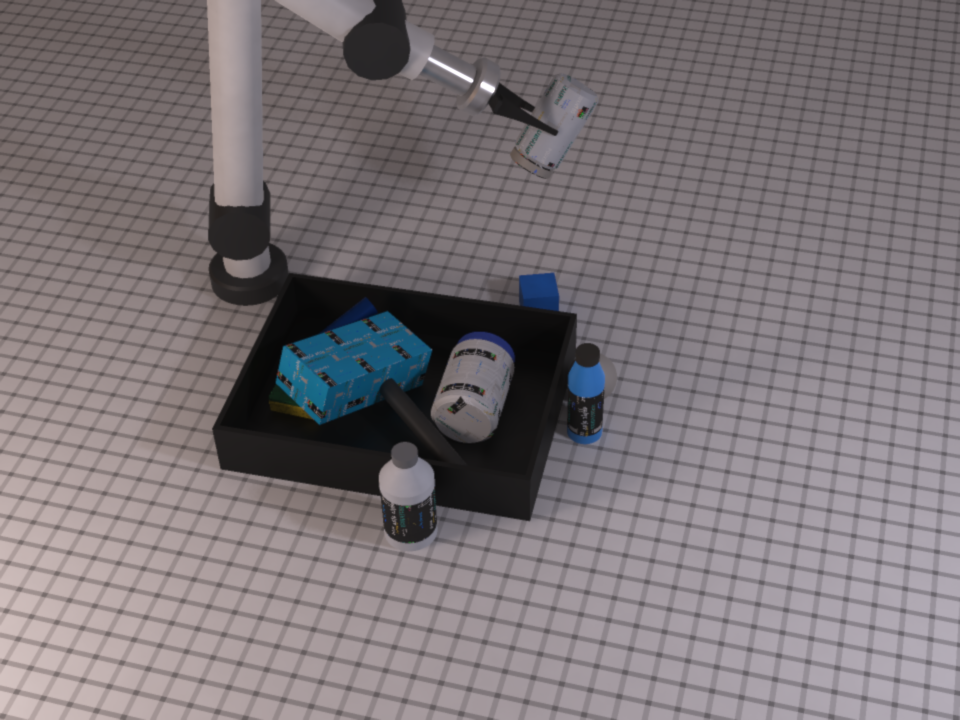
the bottle seen at [586, 395] depth value: 1.87 m
viewer distance to the cube seen at [539, 291]: 2.07 m
depth at the jar seen at [559, 115]: 2.00 m
less depth (the surface at [367, 455] vs the surface at [786, 44]): The surface at [367, 455]
point-to-point distance the cube seen at [539, 291]–the bottle seen at [586, 395]: 0.25 m
camera-to-surface at [526, 719] distance: 1.64 m
